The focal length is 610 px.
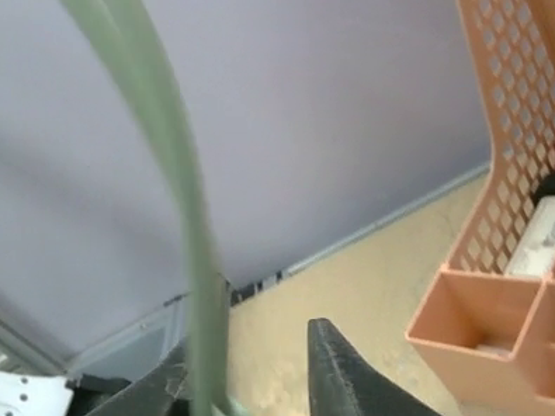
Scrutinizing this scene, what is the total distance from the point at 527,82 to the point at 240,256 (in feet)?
1.320

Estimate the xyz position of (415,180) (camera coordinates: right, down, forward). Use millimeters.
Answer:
(162, -31, 728)

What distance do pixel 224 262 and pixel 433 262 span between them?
29.6 centimetres

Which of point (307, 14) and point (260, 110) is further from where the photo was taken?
point (260, 110)

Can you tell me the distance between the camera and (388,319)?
0.584m

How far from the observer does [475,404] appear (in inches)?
18.06

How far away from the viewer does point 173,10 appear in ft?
2.027

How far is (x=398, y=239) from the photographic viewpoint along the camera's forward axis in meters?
0.661

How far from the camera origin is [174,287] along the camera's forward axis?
2.686 feet

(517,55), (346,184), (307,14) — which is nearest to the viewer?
(517,55)

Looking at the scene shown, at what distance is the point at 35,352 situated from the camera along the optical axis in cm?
87.8

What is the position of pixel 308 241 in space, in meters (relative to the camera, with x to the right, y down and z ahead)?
(0.038, 0.043, 0.775)

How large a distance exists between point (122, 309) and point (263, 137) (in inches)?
13.11

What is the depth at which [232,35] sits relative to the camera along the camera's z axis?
63.2 cm

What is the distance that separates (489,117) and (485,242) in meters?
0.100

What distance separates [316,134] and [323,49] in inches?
3.75

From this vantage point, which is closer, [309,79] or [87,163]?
[309,79]

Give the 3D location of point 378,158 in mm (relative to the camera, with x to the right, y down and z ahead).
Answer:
(115, -56, 711)

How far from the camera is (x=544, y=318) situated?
1.283 feet

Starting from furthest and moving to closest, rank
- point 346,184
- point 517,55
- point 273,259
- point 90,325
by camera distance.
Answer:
point 90,325
point 273,259
point 346,184
point 517,55

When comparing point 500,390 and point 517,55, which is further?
point 517,55

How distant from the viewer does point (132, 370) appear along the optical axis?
30.50 inches

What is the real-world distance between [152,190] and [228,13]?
228 mm
